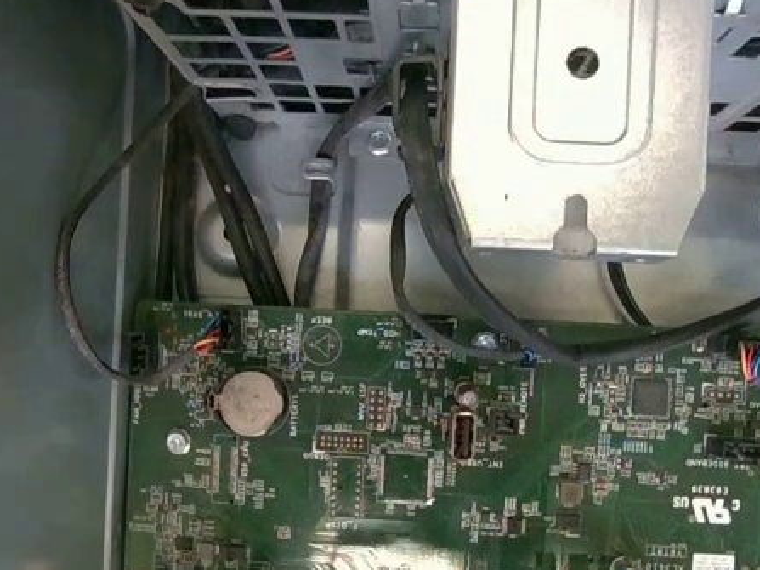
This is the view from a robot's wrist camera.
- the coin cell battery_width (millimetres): 20
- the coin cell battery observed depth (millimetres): 206
